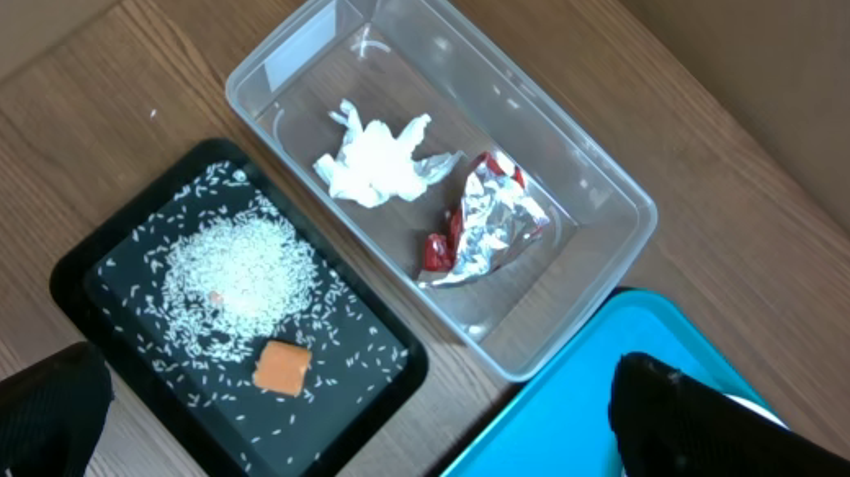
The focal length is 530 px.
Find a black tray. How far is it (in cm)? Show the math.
Pixel: (311, 428)
Opposite edges: (151, 409), (329, 247)
Span in the image = sqrt((329 - 151)^2 + (409 - 247)^2) = 241 px
Real span: about 19.7 cm
Depth = focal length * real span / span in the image = 530 * 19.7 / 241 = 43.3 cm
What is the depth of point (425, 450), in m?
0.46
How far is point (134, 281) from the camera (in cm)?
45.3
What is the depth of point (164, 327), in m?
0.45
